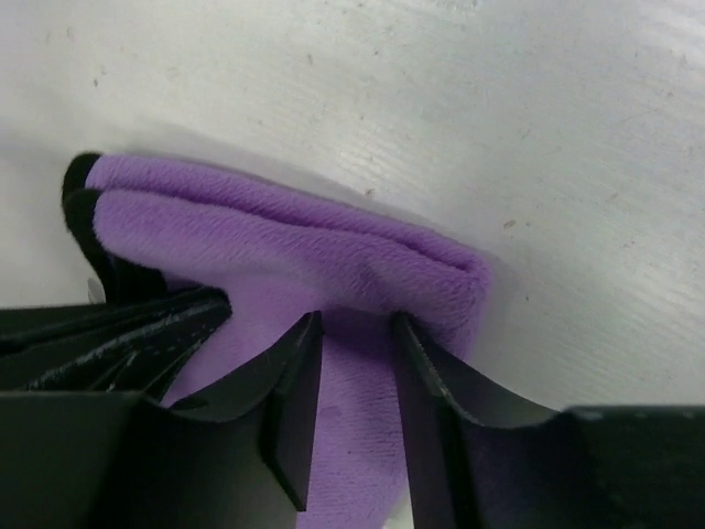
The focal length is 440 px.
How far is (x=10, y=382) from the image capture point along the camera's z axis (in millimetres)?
125

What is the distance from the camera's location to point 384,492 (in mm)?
167

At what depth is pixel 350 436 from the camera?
0.17m

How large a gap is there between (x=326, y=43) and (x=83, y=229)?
112 mm

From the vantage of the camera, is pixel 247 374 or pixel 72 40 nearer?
pixel 247 374

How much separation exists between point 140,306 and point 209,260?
35mm

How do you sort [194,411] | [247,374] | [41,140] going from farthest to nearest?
1. [41,140]
2. [247,374]
3. [194,411]

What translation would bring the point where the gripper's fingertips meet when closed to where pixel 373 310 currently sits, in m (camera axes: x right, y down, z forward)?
(0.005, -0.005, -0.008)

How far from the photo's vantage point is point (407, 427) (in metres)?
0.12

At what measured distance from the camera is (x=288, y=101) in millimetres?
139

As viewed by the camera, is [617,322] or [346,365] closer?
[617,322]

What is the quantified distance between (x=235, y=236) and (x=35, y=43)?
12.1 centimetres

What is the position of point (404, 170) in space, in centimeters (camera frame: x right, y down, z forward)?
(1.3, -3.1, 13.3)

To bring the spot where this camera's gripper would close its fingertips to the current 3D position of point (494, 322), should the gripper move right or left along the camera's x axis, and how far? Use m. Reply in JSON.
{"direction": "right", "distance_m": 0.045}

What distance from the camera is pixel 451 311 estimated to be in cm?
13.1

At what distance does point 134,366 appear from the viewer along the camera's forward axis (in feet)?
0.52

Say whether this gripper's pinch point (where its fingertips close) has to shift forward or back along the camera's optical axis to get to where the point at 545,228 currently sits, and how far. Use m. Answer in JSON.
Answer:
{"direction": "back", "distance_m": 0.025}

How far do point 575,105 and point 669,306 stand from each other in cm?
6.2

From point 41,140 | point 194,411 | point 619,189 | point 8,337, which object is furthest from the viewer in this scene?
point 41,140

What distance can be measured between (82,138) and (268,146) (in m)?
0.09

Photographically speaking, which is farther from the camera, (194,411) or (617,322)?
(617,322)

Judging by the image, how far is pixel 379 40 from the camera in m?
0.12

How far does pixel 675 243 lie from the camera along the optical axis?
0.11 m

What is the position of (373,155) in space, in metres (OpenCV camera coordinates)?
(0.004, -0.036, 0.135)

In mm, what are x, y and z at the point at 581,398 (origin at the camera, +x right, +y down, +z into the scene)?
(72, 42, 141)

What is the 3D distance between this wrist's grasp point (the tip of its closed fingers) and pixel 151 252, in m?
0.08
